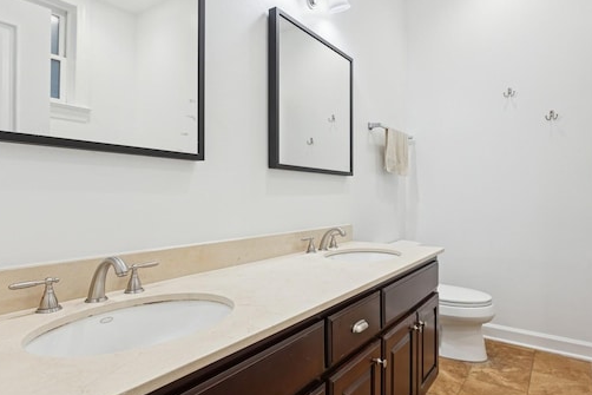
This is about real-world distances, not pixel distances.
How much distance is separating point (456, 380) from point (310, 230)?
122 cm

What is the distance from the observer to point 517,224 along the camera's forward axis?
2.33m

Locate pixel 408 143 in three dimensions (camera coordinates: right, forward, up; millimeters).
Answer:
(858, 2618, 409)

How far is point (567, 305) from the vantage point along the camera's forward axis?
2148 mm

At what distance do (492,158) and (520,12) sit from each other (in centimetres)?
101

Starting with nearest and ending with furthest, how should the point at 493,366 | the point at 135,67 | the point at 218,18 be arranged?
the point at 135,67 → the point at 218,18 → the point at 493,366

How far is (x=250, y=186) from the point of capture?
1450mm

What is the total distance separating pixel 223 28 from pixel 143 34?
1.12 feet

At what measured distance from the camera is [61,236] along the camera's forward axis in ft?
3.06

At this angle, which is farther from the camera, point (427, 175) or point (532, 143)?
point (427, 175)

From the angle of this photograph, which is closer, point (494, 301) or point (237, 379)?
point (237, 379)

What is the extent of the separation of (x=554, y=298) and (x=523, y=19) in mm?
1909

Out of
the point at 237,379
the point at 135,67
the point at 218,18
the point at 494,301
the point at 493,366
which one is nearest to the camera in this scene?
the point at 237,379

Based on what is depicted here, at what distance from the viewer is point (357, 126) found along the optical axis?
217cm

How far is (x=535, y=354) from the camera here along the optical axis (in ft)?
7.09

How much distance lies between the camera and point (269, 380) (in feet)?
2.36

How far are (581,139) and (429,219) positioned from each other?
43.4 inches

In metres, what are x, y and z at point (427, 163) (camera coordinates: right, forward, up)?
(1.05, 2.72, 0.27)

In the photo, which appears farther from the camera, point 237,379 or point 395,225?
point 395,225

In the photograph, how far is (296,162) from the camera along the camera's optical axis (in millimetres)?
1651

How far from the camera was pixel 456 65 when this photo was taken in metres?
2.61

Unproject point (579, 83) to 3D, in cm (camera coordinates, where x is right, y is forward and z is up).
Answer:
(181, 213, 73)

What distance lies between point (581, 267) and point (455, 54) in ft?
5.65
